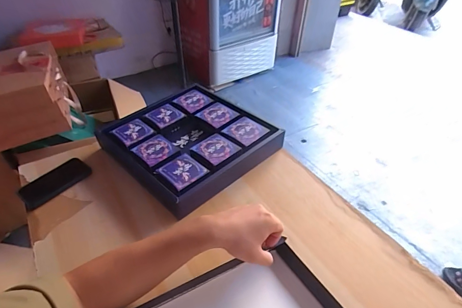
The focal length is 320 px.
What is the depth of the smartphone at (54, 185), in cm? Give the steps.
Edge pixels: (23, 202), (88, 165)
Real size across the line of sight ≈ 17.3 cm
Size in the image = √((88 − 23)² + (202 − 165)²) = 75 px
Distance from the camera = focal length × real size / size in the image = 320 × 17.3 / 75 = 73.8 cm
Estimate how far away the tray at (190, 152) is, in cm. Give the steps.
Edge pixels: (97, 132), (283, 142)
Real size across the line of sight ≈ 47.6 cm
Size in the image = √((283 − 97)² + (142 − 132)²) = 186 px
Distance from the camera = focal length × real size / size in the image = 320 × 47.6 / 186 = 81.9 cm
